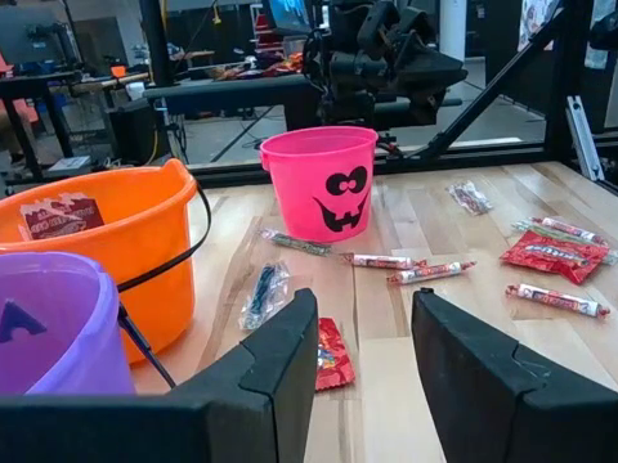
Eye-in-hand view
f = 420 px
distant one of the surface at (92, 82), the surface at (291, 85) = The surface at (92, 82).
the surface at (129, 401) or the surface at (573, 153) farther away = The surface at (573, 153).
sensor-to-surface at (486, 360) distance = 6.6 centimeters.
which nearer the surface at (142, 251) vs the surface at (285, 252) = The surface at (142, 251).
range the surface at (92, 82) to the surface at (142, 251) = 487.2 centimeters.
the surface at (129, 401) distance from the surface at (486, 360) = 5.4 centimeters.
